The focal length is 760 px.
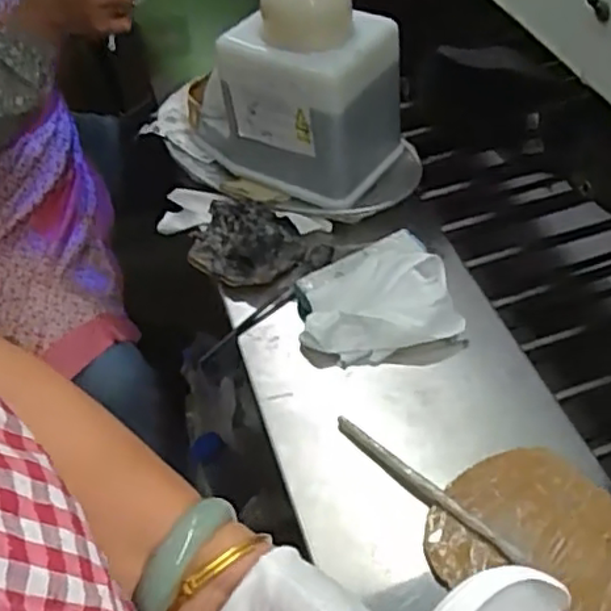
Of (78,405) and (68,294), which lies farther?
(68,294)

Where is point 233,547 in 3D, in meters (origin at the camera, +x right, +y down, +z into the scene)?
(-0.033, 0.114, 0.364)

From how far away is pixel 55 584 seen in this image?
0.256 metres

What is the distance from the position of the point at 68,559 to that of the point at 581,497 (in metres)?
0.425

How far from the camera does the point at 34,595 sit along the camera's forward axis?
248mm

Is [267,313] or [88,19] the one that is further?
[88,19]

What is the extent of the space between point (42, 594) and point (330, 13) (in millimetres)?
636

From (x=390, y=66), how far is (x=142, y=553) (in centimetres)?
61.2

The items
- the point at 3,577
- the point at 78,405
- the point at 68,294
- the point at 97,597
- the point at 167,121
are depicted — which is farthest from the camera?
the point at 68,294

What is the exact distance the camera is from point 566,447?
1.968 ft

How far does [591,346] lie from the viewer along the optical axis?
41.39 inches

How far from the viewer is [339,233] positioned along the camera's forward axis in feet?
2.709

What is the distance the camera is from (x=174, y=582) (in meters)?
0.351

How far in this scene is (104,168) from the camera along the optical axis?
143.1 centimetres

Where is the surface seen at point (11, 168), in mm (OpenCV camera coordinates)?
(-423, -198, 1148)

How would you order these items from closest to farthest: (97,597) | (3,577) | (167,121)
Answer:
1. (3,577)
2. (97,597)
3. (167,121)

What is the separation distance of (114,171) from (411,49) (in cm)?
63.7

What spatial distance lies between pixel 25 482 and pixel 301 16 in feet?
2.034

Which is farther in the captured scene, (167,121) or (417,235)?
(167,121)

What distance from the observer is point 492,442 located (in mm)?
624

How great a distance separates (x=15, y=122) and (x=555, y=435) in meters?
0.741

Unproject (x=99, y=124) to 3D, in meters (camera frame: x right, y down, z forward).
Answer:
(-0.365, -0.326, 1.405)

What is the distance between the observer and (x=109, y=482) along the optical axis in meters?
0.386
